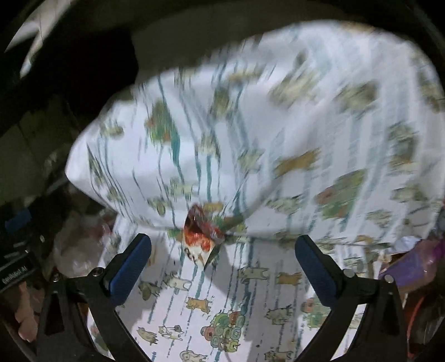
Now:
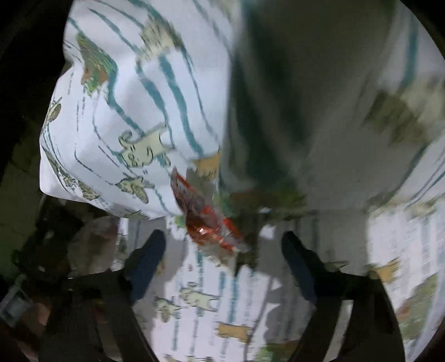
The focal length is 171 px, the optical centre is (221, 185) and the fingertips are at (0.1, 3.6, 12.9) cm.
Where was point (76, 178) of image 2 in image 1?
[115, 184]
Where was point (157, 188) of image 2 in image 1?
[174, 210]
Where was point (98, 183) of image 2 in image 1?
[135, 195]
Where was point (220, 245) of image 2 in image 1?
[202, 246]
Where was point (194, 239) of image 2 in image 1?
[187, 241]
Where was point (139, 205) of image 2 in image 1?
[153, 216]
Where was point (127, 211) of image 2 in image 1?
[140, 217]
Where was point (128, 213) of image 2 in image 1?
[139, 219]
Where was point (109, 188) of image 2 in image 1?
[141, 200]
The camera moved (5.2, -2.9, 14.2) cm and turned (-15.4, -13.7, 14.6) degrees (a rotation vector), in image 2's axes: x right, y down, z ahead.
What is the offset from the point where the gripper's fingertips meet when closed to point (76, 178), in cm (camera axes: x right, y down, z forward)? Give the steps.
Same point in image 1: (115, 184)
Lens distortion: too large to triangulate
Depth by eye ≈ 15.8 cm
Right of the camera ≈ -18.3 cm
Down from the camera ≈ -0.9 cm
From the fingertips = (right, down, depth) − fingertips = (-18.3, -0.9, 15.8) − (0.1, 3.6, 12.9) = (-18.4, -4.5, 2.9) cm
Between the fingers? no
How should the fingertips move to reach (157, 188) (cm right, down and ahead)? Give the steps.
Same point in image 1: (174, 210)
Lens distortion: small
With the camera's turn undone = (174, 210) rotated by (15.4, 13.7, -14.6) degrees = (218, 169)
Disparity in x = 218 − 157 = 61 px
Pixels from centre = 218 − 221 = -3 px
Depth = (focal length × move right − pixels from centre × move ahead) ÷ disparity = (171 × 5.2 − (-3) × 14.2) ÷ 61 = (889.2 − (-42.6)) ÷ 61 = 931.8 ÷ 61 = 15.3 cm
Right of the camera ≈ -6.0 cm
Down from the camera ≈ 0.3 cm
From the fingertips = (right, down, depth) − fingertips = (-6.0, 0.3, 15.3) − (0.1, 3.6, 12.9) = (-6.1, -3.3, 2.4) cm
Between the fingers? no
